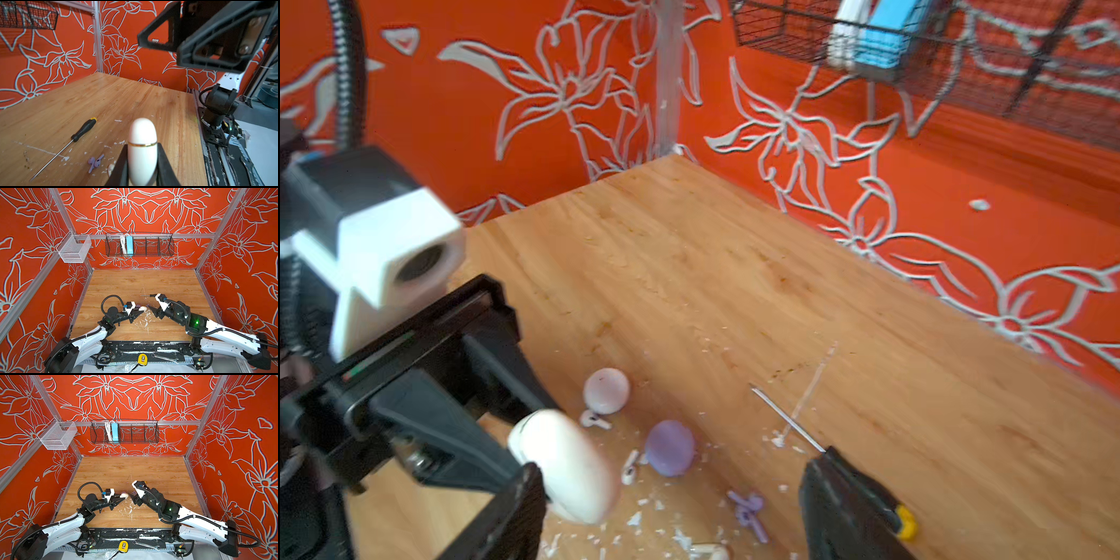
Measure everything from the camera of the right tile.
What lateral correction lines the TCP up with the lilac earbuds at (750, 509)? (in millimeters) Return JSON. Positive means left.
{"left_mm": -74}
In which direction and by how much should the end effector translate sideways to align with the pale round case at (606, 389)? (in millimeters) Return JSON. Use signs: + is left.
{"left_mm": 71}
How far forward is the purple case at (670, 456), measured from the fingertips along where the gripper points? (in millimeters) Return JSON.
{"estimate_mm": 176}
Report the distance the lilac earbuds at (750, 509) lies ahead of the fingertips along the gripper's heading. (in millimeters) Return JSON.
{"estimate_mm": 142}
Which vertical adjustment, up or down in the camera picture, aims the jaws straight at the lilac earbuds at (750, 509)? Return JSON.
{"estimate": "down"}
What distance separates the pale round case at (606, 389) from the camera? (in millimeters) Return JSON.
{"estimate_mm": 395}
